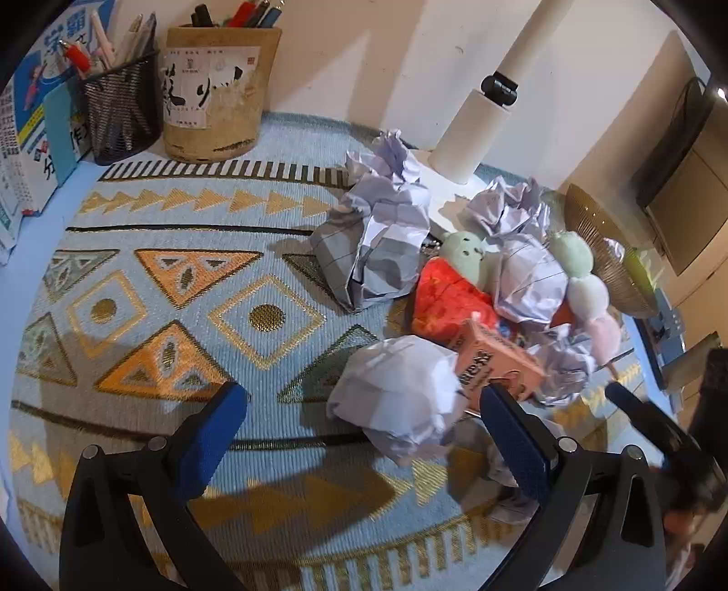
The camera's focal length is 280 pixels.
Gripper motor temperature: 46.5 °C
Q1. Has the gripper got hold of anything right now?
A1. No, its jaws are open and nothing is held between them.

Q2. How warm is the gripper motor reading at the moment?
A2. 46.5 °C

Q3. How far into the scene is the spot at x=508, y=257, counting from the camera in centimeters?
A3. 15.3

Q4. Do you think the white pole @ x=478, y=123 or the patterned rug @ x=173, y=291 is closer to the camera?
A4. patterned rug

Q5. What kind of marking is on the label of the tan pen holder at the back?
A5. Black brush-style characters

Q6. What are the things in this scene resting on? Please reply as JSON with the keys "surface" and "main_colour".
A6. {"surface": "patterned woven cloth", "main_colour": "grey-blue"}

